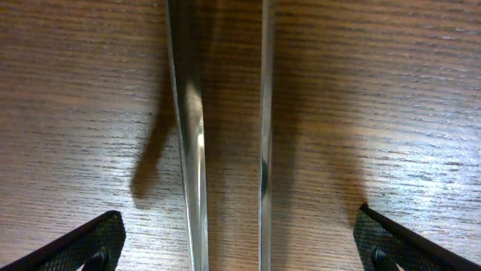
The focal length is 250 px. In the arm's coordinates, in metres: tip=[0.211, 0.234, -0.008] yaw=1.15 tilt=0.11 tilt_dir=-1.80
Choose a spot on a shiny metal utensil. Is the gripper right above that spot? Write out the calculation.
Shiny metal utensil: at (184, 59)
Spot straight below the gripper: (240, 211)
Gap right in the image ≈ -0.018 m
Gap up in the image ≈ 0.060 m
Image right, in the arm's axes = (cos(yaw), sin(yaw)) = (cos(1.15), sin(1.15)) = (0.408, 0.913)
Image up, in the arm's axes = (-sin(yaw), cos(yaw)) = (-0.913, 0.408)
Move = gap right × image right + gap up × image up = -0.018 × (0.408, 0.913) + 0.060 × (-0.913, 0.408) = (-0.062, 0.008) m
Goal = tip + move = (0.211, 0.234) + (-0.062, 0.008) = (0.149, 0.242) m
Length of the move = √((-0.062)² + 0.008²) = 0.063 m
Lined up (within 0.02 m)? 0.063 ≥ 0.02, so no
